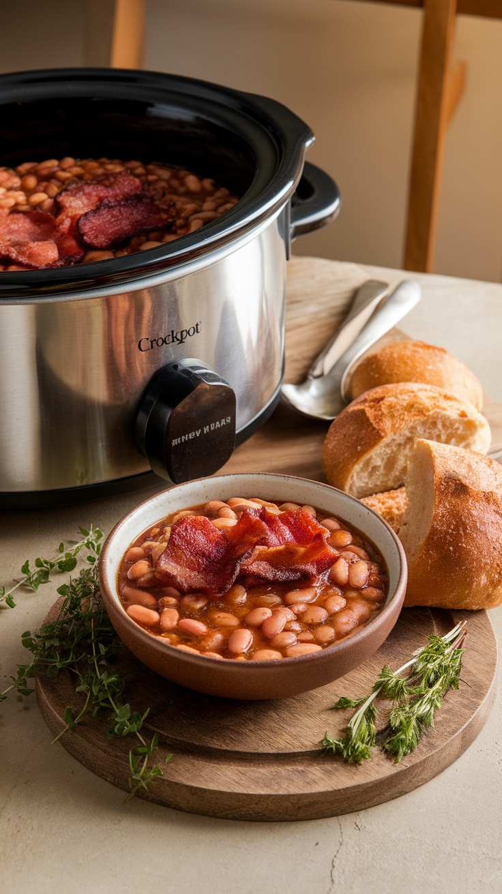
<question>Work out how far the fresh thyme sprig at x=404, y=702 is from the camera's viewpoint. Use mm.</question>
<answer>I'd estimate 718 mm.</answer>
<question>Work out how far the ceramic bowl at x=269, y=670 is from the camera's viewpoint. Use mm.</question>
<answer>I'd estimate 666 mm.</answer>
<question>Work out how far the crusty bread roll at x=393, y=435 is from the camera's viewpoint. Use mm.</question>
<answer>I'd estimate 853 mm.</answer>
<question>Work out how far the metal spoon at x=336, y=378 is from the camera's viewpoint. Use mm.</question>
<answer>I'd estimate 1001 mm.</answer>
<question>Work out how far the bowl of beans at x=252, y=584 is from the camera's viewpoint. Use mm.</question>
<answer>I'd estimate 720 mm.</answer>
